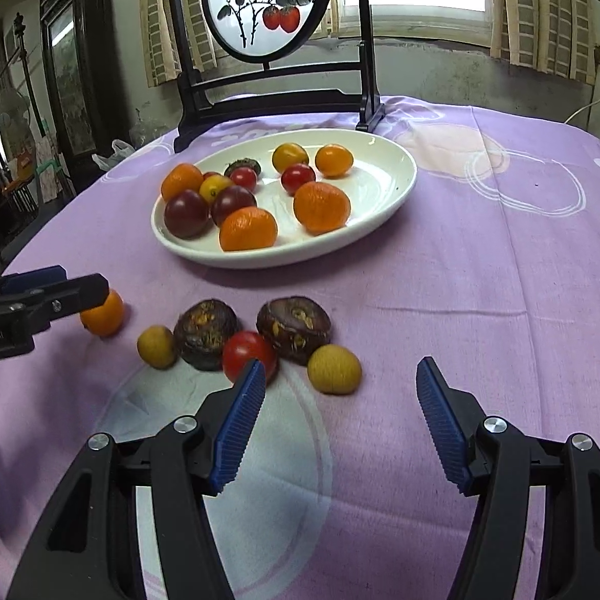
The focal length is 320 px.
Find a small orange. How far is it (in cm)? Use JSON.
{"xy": [321, 206], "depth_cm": 22.5}
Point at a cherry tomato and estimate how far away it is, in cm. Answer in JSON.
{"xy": [298, 174], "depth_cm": 28.0}
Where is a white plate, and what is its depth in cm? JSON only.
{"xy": [381, 178], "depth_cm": 30.0}
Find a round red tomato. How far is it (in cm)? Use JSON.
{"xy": [244, 347], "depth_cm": 15.5}
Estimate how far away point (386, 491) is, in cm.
12.1
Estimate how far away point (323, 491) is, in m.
0.124
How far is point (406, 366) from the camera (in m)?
0.170
